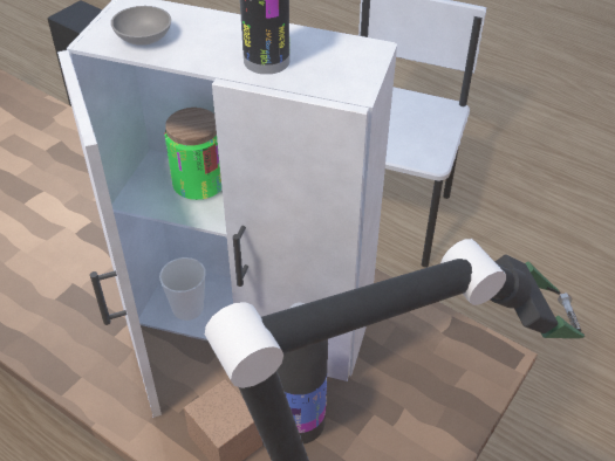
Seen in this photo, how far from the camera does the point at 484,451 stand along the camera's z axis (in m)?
2.352

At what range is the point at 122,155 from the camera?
1301 millimetres

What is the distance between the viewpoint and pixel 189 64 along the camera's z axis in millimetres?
1057

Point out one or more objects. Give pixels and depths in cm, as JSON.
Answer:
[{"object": "cup", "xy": [182, 280], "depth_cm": 153.0}, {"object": "bottle", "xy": [264, 1], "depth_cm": 96.4}, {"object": "box", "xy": [223, 426], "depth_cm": 127.4}, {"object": "jar", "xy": [193, 153], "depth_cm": 123.3}]

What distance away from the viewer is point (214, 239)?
60.03 inches

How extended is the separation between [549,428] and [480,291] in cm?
162.5

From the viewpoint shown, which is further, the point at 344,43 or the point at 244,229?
the point at 244,229

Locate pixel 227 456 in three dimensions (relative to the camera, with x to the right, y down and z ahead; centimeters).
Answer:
(-12.6, 36.2, 128.8)

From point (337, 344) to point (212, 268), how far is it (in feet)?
1.168

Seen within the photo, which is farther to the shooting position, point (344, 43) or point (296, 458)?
point (344, 43)

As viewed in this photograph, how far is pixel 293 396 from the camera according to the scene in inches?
48.92

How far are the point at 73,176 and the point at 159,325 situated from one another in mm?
489

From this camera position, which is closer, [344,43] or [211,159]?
[344,43]

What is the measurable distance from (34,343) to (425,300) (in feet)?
2.870

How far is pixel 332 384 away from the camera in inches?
56.39

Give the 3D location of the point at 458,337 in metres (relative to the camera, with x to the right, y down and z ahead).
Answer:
(0.290, 0.206, 1.501)

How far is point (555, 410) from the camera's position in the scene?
2444 mm

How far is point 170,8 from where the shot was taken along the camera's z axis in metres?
1.154
